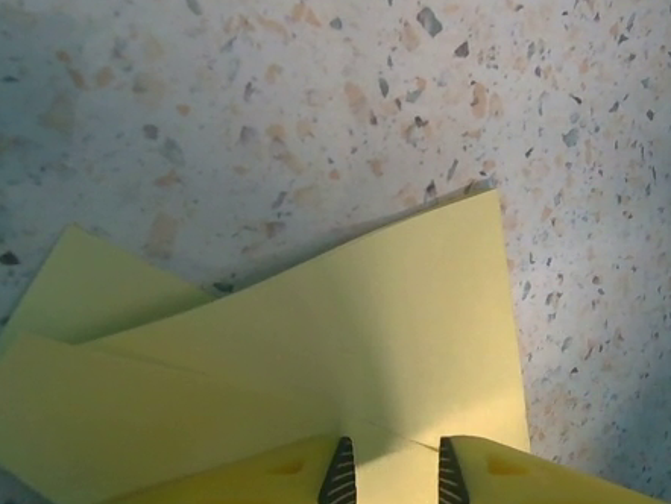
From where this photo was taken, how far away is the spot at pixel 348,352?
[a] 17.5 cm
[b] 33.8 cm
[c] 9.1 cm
[c]

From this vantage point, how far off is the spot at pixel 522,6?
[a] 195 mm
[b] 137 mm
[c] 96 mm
[c]

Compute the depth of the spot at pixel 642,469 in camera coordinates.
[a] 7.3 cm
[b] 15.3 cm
[b]

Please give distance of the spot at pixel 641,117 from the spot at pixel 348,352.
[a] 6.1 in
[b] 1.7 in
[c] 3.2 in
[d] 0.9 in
[c]

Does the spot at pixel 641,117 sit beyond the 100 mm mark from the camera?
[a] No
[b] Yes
[b]

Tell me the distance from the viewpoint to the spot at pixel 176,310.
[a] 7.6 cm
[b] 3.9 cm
[a]

